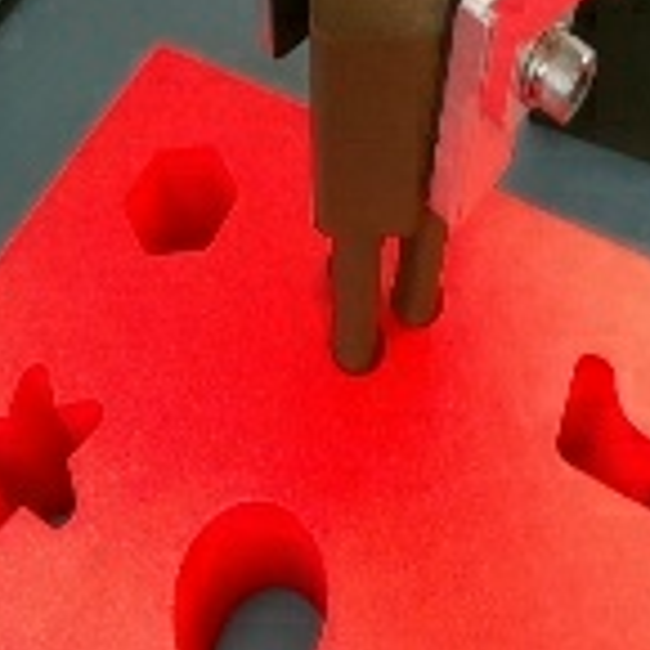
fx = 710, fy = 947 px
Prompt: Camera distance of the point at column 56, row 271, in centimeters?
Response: Roughly 20.6 cm.

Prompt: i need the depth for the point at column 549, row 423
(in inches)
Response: 7.1 in.

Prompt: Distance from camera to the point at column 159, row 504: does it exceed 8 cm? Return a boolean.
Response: true

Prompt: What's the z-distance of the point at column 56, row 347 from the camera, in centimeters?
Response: About 19.5 cm from the camera.

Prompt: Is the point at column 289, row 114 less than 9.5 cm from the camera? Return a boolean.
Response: false

